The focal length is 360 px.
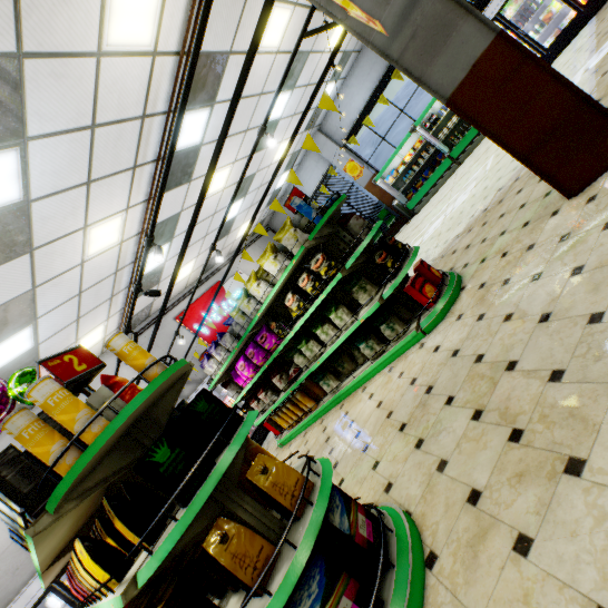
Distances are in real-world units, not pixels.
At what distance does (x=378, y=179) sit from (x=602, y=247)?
1111cm

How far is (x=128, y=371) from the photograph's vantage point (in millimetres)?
10021

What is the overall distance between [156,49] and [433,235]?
20.6 feet

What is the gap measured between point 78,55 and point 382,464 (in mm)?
5224

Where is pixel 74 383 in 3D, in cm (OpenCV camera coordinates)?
(-135, 47, 211)

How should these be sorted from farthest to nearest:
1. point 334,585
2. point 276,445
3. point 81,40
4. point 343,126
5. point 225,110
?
point 343,126 → point 276,445 → point 225,110 → point 81,40 → point 334,585

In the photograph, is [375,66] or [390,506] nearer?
[390,506]

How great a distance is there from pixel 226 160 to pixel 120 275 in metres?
3.65

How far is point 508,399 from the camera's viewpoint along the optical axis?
2.43 metres

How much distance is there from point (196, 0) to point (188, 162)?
10.1ft

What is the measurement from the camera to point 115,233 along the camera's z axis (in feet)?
21.6

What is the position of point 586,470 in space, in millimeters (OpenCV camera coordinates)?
(1302, 766, 1660)

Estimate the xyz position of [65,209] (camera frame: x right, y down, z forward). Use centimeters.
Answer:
(-344, -136, 510)

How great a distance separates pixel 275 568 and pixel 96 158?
5342 mm

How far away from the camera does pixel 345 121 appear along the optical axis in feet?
43.4

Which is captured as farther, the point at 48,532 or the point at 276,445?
the point at 276,445

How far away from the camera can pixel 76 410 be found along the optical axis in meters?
1.93

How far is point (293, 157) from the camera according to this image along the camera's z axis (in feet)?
43.8

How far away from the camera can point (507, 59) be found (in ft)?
10.1

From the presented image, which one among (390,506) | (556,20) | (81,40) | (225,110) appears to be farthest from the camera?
(556,20)

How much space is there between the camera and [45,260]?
17.9 ft

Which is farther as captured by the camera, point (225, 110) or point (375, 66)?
point (375, 66)

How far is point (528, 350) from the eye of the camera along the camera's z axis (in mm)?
2573
